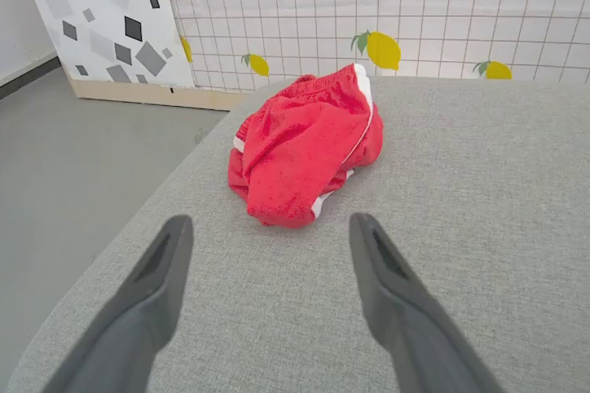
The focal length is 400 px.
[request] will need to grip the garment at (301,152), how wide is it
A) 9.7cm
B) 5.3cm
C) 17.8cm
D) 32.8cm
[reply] A
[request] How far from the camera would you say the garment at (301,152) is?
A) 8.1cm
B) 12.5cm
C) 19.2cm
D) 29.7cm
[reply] D
